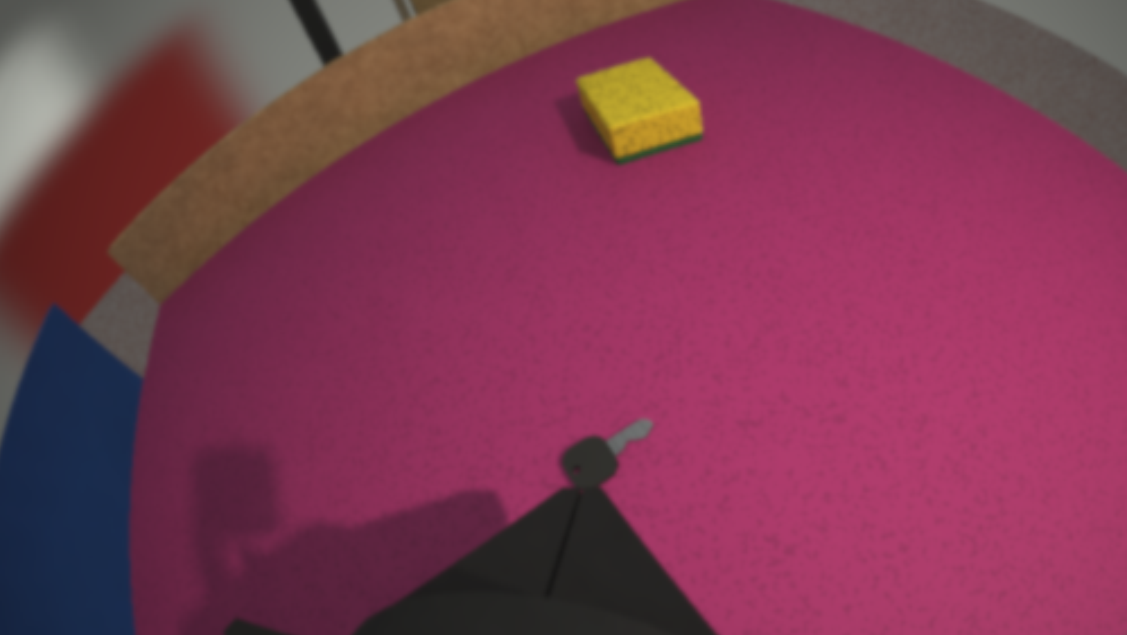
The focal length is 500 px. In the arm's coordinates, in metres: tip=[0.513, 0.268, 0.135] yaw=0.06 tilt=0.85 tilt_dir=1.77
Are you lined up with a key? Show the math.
Key: at (601, 455)
Going straight down, the gripper lands at: (623, 544)
Offset right in the image ≈ -0.009 m
Offset up in the image ≈ 0.041 m
Image right, in the arm's axes = (cos(yaw), sin(yaw)) = (cos(0.06), sin(0.06)) = (0.998, 0.060)
Image up, in the arm's axes = (-sin(yaw), cos(yaw)) = (-0.060, 0.998)
Move = offset right * image right + offset up * image up = -0.009 * (0.998, 0.060) + 0.041 * (-0.060, 0.998) = (-0.011, 0.040) m
New position = tip + move = (0.513, 0.268) + (-0.011, 0.040) = (0.502, 0.308) m
Length of the move = sqrt((-0.011)^2 + 0.040^2) = 0.041 m
Lined up (within 0.02 m)? 0.041 >= 0.02, so no
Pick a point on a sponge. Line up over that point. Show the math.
Sponge: at (640, 109)
Going straight down, the gripper lands at: (623, 544)
Offset right in the image ≈ 0.017 m
Offset up in the image ≈ 0.277 m
Image right, in the arm's axes = (cos(yaw), sin(yaw)) = (cos(0.06), sin(0.06)) = (0.998, 0.060)
Image up, in the arm's axes = (-sin(yaw), cos(yaw)) = (-0.060, 0.998)
Move = offset right * image right + offset up * image up = 0.017 * (0.998, 0.060) + 0.277 * (-0.060, 0.998) = (0.000, 0.277) m
New position = tip + move = (0.513, 0.268) + (0.000, 0.277) = (0.513, 0.545) m
Length of the move = sqrt(0.000^2 + 0.277^2) = 0.277 m
Already lined up (within 0.02 m)? 0.277 >= 0.02, so no
